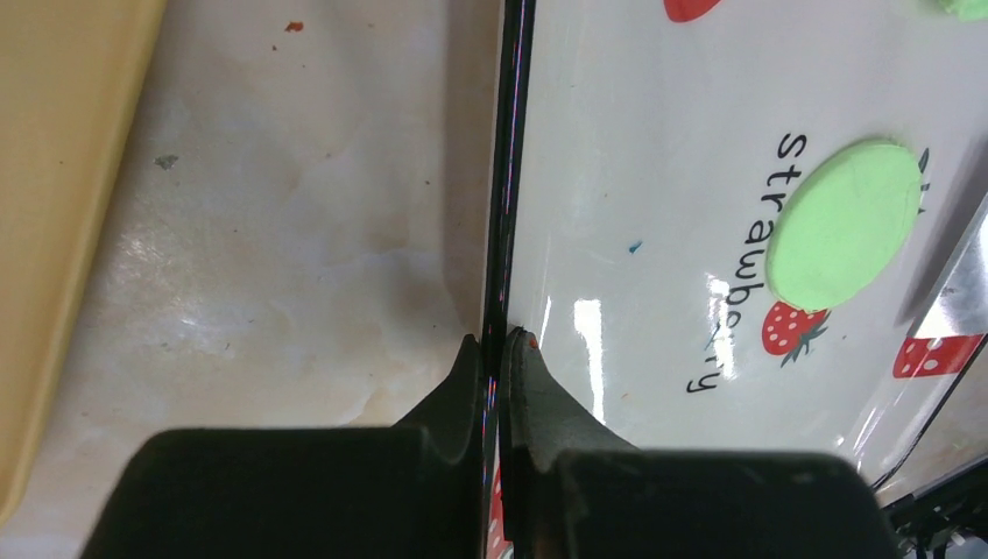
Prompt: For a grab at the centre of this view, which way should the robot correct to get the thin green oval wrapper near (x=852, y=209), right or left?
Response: Right.

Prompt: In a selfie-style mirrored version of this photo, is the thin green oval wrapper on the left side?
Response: Yes.

